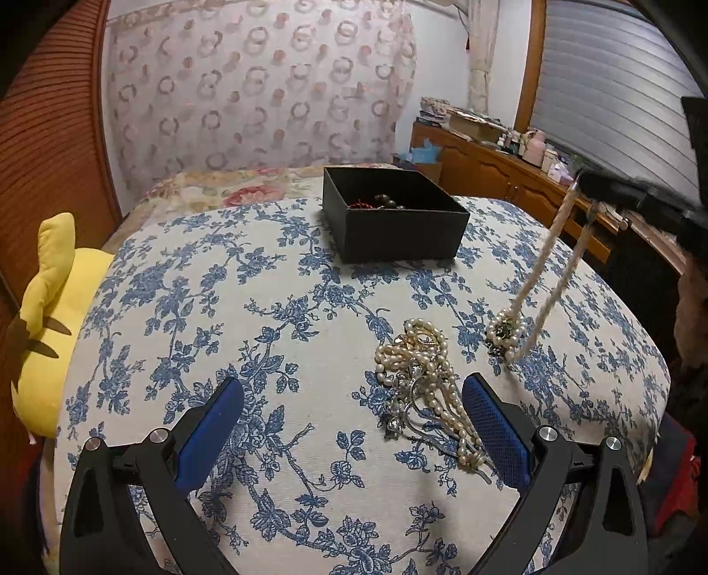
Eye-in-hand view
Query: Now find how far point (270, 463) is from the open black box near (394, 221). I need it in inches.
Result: Roughly 8.2 in.
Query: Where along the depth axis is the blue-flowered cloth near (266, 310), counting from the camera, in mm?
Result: Roughly 205 mm.
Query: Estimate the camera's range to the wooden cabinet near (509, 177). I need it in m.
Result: Roughly 1.274 m.
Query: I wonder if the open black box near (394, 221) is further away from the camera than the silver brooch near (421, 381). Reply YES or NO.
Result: YES.
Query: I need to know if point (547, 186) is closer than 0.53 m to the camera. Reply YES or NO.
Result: NO.
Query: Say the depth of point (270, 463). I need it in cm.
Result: Roughly 12.4 cm.
